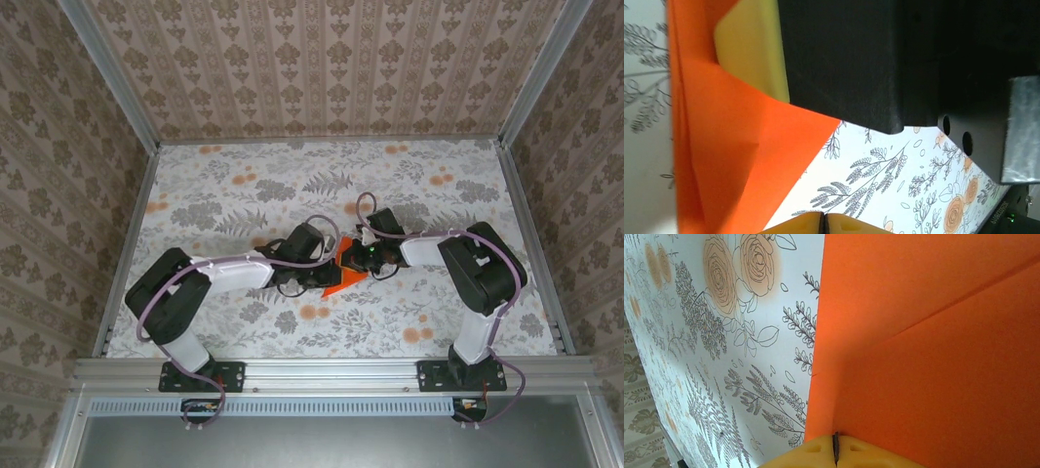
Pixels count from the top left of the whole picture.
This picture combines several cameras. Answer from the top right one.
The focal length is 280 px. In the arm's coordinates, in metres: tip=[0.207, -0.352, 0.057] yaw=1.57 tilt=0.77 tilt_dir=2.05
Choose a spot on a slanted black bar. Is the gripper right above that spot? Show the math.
Slanted black bar: at (991, 218)
Spot straight below the gripper: (764, 192)
Gap right in the picture ≈ 0.302 m
Gap up in the picture ≈ -0.112 m
Picture right, in the arm's axes = (cos(yaw), sin(yaw)) = (cos(1.57), sin(1.57)) = (0.001, 1.000)
Picture up, in the arm's axes = (-sin(yaw), cos(yaw)) = (-1.000, 0.001)
Move = gap right × picture right + gap up × picture up = 0.302 × (0.001, 1.000) + (-0.112) × (-1.000, 0.001) = (0.112, 0.302) m
Goal = tip + move = (0.207, -0.352) + (0.112, 0.302) = (0.319, -0.050) m
Distance to move = √(0.112² + 0.302²) = 0.322 m
Lined up (within 0.02 m)? 0.322 ≥ 0.02, so no
